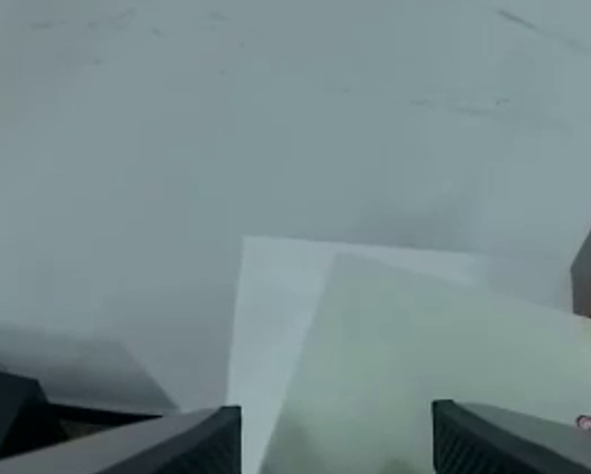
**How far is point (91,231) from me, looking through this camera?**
roughly 55.2 cm

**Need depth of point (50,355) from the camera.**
roughly 70.9 cm

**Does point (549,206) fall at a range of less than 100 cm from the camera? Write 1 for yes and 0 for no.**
1

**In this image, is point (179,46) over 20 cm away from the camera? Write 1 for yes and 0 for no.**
1

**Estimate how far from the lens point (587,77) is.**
roughly 44.5 cm

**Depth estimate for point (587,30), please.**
roughly 40.3 cm

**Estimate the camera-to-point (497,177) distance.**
roughly 53.8 cm

